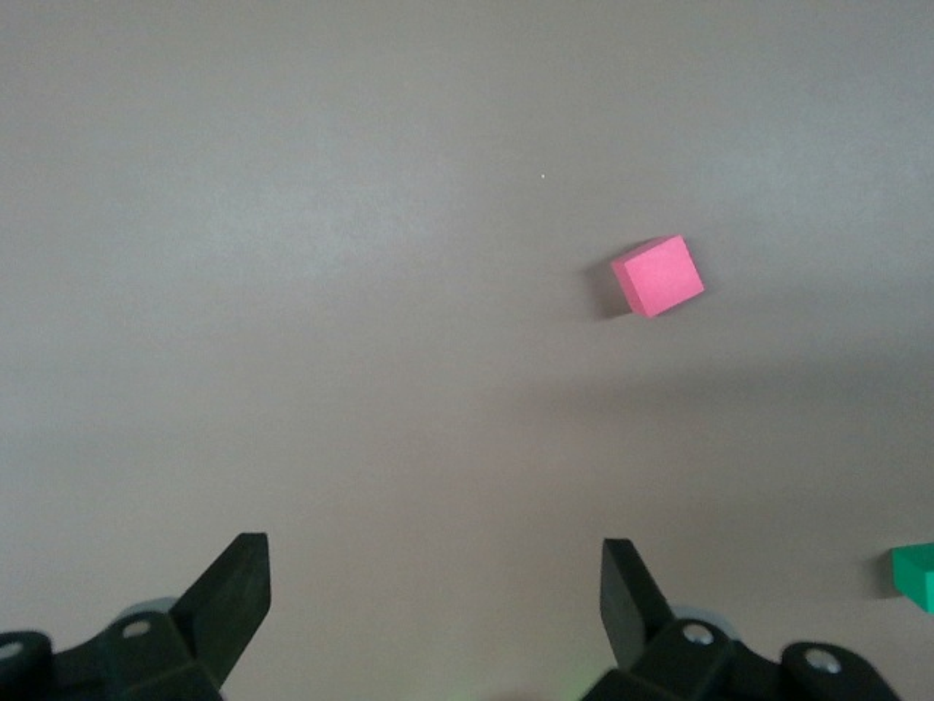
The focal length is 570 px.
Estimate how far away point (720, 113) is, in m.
0.563
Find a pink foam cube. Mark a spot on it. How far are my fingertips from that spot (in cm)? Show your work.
Where the fingertips would meet: pixel (436, 570), depth ≈ 16.4 cm
Pink foam cube: pixel (657, 273), depth ≈ 53.8 cm
Ahead = object depth - fingertip depth = 53.8 - 16.4 = 37.4 cm
Right of the fingertips ≈ 18.7 cm
Down from the fingertips ≈ -14.1 cm
Distance = √(ahead² + right² + down²) = √(37.4² + 18.7² + (-14.1)²) = 44.1 cm
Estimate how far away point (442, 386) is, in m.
0.624
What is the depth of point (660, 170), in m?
0.574
